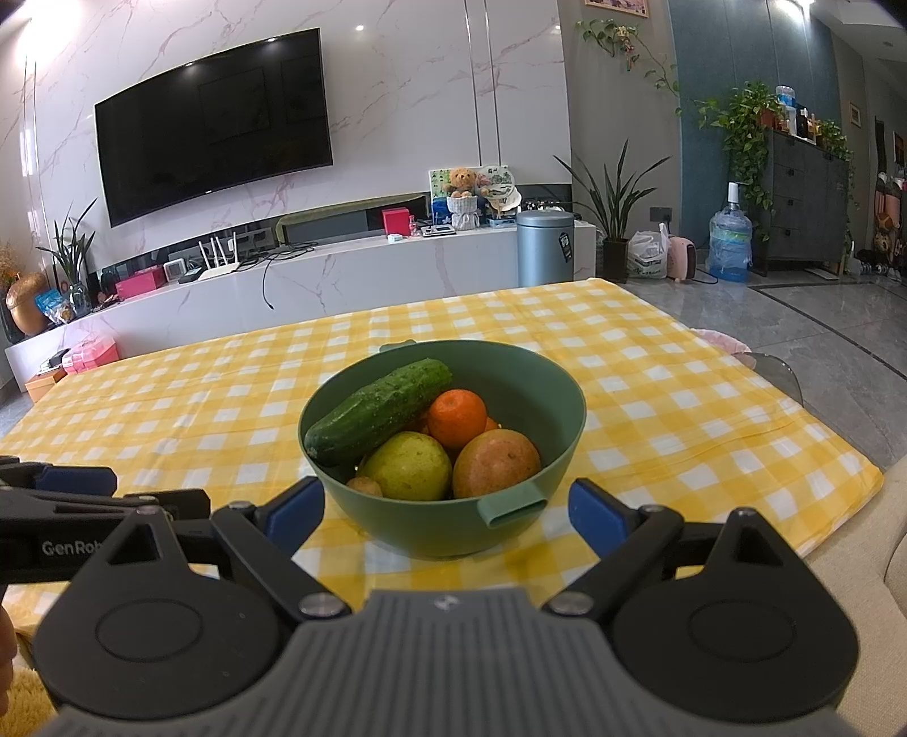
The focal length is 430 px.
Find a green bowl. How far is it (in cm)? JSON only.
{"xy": [454, 526], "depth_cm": 21.6}
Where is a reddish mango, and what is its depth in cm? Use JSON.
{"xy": [496, 462], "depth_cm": 26.2}
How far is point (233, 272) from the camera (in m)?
1.650
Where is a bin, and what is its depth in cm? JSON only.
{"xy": [541, 245], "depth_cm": 164.4}
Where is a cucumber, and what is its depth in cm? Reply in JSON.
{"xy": [377, 411], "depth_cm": 27.2}
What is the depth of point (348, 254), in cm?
173.1
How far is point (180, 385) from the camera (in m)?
0.527
